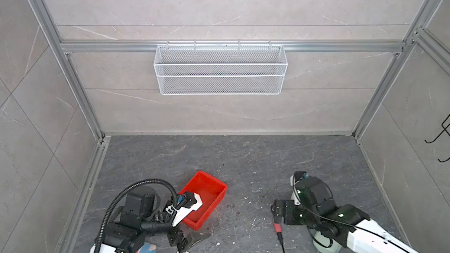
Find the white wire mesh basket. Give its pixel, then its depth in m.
(200, 74), 1.025 m
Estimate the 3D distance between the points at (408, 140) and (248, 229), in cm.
66.1
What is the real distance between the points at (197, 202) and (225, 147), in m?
0.574
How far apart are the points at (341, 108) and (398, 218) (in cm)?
49.1
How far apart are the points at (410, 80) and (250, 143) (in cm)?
62.7
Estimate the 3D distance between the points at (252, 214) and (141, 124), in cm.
64.8
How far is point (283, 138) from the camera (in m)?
1.223
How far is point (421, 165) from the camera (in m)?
0.911
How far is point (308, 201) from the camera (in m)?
0.643
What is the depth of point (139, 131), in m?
1.266
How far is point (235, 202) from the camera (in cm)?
101.0
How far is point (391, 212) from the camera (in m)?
1.045
